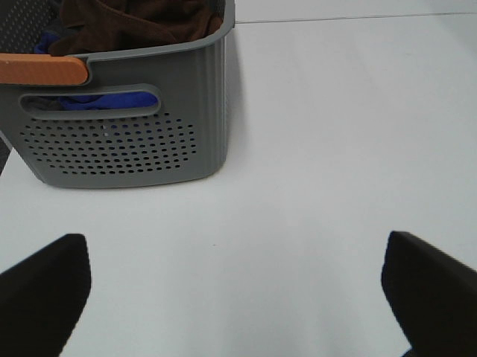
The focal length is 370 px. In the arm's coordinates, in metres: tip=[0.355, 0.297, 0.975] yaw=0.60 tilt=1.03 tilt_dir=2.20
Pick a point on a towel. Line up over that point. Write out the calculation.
Towel: pixel (135, 22)
Going straight down, the gripper lands: below the picture
Offset right in the picture ≈ -0.120 m
Offset up in the picture ≈ 0.342 m
Picture right, in the arm's axes = (cos(yaw), sin(yaw)) = (cos(0.60), sin(0.60)) = (0.825, 0.565)
Picture up, in the arm's axes = (-sin(yaw), cos(yaw)) = (-0.565, 0.825)
Move = offset right × picture right + offset up × picture up = -0.120 × (0.825, 0.565) + 0.342 × (-0.565, 0.825) = (-0.292, 0.214) m
Target = tip + move = (0.355, 0.297) + (-0.292, 0.214) = (0.063, 0.511) m
Length of the move = √((-0.292)² + 0.214²) = 0.362 m
Lined up before the move (within 0.02 m)? 0.362 ≥ 0.02, so no
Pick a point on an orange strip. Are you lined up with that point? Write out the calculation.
Orange strip: pixel (41, 71)
Going straight down, the gripper lands: below the picture
Offset right in the picture ≈ -0.151 m
Offset up in the picture ≈ 0.182 m
Picture right, in the arm's axes = (cos(yaw), sin(yaw)) = (cos(0.60), sin(0.60)) = (0.825, 0.565)
Picture up, in the arm's axes = (-sin(yaw), cos(yaw)) = (-0.565, 0.825)
Move = offset right × picture right + offset up × picture up = -0.151 × (0.825, 0.565) + 0.182 × (-0.565, 0.825) = (-0.227, 0.065) m
Target = tip + move = (0.355, 0.297) + (-0.227, 0.065) = (0.128, 0.362) m
Length of the move = √((-0.227)² + 0.065²) = 0.236 m
Lined up (within 0.02 m)? 0.236 ≥ 0.02, so no
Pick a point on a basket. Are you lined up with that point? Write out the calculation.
Basket: pixel (127, 142)
Going straight down, the gripper lands: below the picture
Offset right in the picture ≈ -0.111 m
Offset up in the picture ≈ 0.195 m
Picture right, in the arm's axes = (cos(yaw), sin(yaw)) = (cos(0.60), sin(0.60)) = (0.825, 0.565)
Picture up, in the arm's axes = (-sin(yaw), cos(yaw)) = (-0.565, 0.825)
Move = offset right × picture right + offset up × picture up = -0.111 × (0.825, 0.565) + 0.195 × (-0.565, 0.825) = (-0.202, 0.098) m
Target = tip + move = (0.355, 0.297) + (-0.202, 0.098) = (0.153, 0.395) m
Length of the move = √((-0.202)² + 0.098²) = 0.225 m
Lined up (within 0.02 m)? 0.225 ≥ 0.02, so no
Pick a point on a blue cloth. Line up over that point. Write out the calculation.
Blue cloth: pixel (112, 100)
Going straight down, the gripper lands: below the picture
Offset right in the picture ≈ -0.115 m
Offset up in the picture ≈ 0.204 m
Picture right, in the arm's axes = (cos(yaw), sin(yaw)) = (cos(0.60), sin(0.60)) = (0.825, 0.565)
Picture up, in the arm's axes = (-sin(yaw), cos(yaw)) = (-0.565, 0.825)
Move = offset right × picture right + offset up × picture up = -0.115 × (0.825, 0.565) + 0.204 × (-0.565, 0.825) = (-0.210, 0.103) m
Target = tip + move = (0.355, 0.297) + (-0.210, 0.103) = (0.145, 0.400) m
Length of the move = √((-0.210)² + 0.103²) = 0.234 m
Lined up before the move (within 0.02 m)? 0.234 ≥ 0.02, so no
